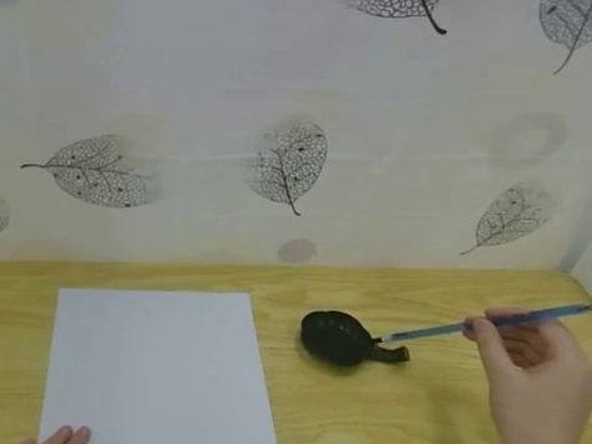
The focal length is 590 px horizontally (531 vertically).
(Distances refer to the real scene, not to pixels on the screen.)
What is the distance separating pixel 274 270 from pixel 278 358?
129mm

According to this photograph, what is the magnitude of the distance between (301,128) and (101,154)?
192mm

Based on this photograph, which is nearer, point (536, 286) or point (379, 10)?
point (379, 10)

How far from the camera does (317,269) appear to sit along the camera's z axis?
72.0cm

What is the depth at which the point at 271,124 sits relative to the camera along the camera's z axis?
22.26 inches

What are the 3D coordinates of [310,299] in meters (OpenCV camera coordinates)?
(0.013, 0.094, 0.683)

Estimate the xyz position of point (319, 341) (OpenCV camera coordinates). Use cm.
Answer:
(2.0, 13.2, 62.8)

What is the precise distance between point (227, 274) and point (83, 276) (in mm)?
165

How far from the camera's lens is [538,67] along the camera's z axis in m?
0.585

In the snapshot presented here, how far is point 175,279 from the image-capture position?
66.7 cm

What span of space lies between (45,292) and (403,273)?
0.411 m

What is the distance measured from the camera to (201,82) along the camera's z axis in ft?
1.684

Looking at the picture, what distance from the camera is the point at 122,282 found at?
64.7 cm

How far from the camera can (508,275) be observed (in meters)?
0.782

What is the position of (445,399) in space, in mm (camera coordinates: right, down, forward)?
(133, 185, 628)

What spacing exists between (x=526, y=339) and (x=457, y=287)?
0.200 meters

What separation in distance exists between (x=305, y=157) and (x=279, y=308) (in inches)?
7.32

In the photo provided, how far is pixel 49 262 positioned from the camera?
24.26 inches

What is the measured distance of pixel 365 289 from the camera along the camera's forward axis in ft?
2.364
